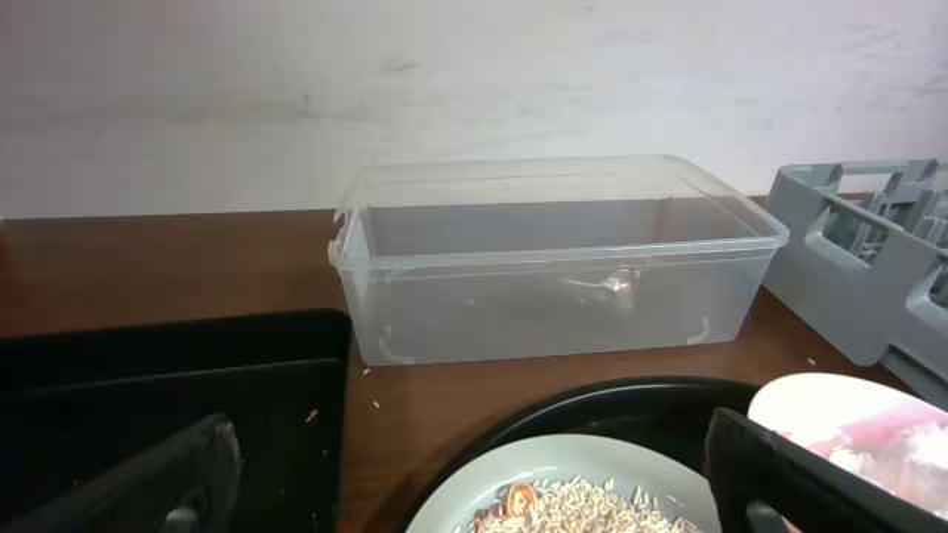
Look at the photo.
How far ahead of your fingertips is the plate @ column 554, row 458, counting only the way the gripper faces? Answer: 5.0 in
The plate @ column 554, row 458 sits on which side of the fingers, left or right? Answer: right
